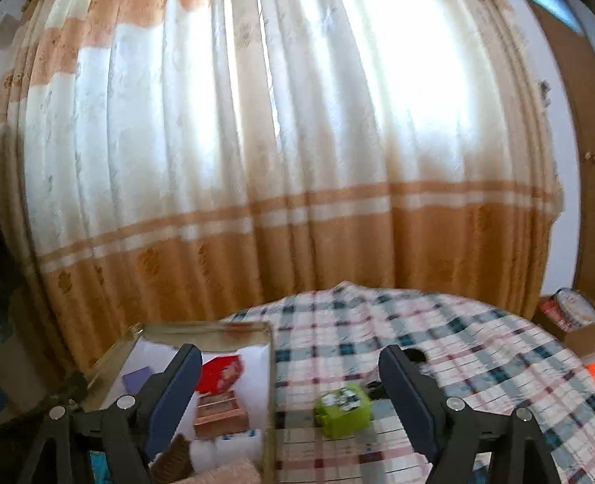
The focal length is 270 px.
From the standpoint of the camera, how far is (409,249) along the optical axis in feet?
2.022

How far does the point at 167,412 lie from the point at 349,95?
62.3 centimetres

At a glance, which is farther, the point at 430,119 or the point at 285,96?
the point at 430,119

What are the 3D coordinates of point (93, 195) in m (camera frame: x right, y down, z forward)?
(-0.586, -0.158, 0.601)

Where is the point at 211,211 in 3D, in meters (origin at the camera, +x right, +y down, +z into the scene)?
(-0.215, -0.080, 0.647)

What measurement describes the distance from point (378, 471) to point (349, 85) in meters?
0.654

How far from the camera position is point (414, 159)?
0.571m

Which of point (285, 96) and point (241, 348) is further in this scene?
point (285, 96)

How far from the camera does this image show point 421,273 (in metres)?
0.632

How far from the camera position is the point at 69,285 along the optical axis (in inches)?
26.03

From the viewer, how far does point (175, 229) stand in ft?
2.230

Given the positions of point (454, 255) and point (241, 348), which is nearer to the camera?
point (241, 348)

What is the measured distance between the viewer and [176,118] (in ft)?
1.796

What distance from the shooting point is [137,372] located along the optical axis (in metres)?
0.231

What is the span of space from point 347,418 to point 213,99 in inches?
26.46

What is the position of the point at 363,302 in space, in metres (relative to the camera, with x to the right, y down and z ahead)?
(0.105, 0.093, 0.407)

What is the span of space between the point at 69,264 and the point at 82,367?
16.56 inches

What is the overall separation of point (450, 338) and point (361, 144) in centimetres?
42.7

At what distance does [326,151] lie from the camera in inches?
22.53

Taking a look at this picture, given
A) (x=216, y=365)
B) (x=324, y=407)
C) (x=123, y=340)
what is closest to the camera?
(x=324, y=407)

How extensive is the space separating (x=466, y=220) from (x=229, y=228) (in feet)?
2.103

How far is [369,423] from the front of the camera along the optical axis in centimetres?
19.4

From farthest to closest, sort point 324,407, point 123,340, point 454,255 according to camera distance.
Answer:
point 454,255, point 123,340, point 324,407
